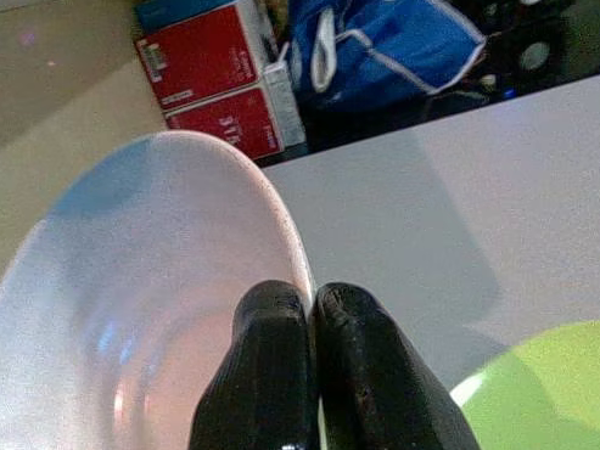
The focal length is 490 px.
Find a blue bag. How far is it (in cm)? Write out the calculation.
Pixel: (377, 41)
Endpoints: (291, 43), (483, 43)
Apparent span = 483 - 291 = 192 px
Physical span ≈ 27.6 cm
Depth = focal length × physical span / apparent span = 490 × 27.6 / 192 = 70.4 cm
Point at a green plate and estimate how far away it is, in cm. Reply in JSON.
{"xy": [561, 412], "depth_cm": 23.4}
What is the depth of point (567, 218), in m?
0.370
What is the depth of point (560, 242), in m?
0.350
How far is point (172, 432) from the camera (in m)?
0.180
